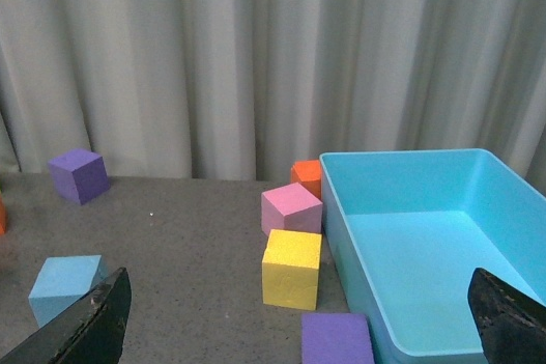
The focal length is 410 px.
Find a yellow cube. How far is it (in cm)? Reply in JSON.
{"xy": [292, 254], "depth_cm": 44.5}
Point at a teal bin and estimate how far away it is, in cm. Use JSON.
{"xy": [414, 220], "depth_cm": 60.3}
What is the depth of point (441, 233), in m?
0.574
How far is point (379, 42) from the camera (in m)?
0.624
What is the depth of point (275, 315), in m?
0.452
